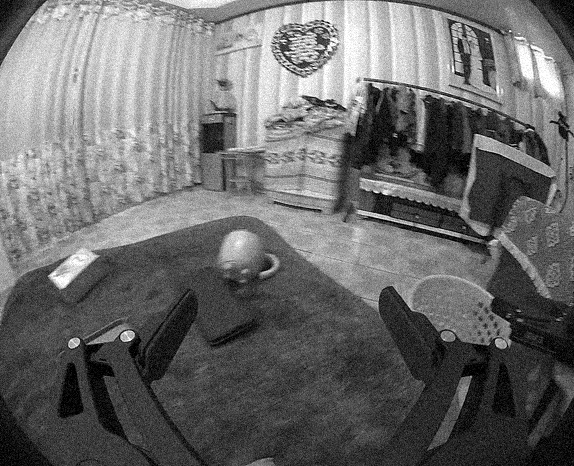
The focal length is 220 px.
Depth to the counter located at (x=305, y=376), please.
0.21 m.
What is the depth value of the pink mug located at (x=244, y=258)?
0.35 m.
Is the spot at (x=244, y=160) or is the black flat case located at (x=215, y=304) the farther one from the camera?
The spot at (x=244, y=160).
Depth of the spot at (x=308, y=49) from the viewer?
1.91 m.
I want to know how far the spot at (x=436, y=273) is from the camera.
1.23 m.
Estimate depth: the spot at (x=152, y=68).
1.69 m.
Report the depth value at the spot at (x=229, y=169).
2.64 m.
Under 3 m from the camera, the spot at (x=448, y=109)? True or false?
True.
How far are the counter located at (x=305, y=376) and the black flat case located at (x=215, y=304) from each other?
0.16 m.
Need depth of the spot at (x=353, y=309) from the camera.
0.31 m.
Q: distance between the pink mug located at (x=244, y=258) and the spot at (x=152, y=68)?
2.74 m.
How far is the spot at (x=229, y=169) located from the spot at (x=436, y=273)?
2.45 m.
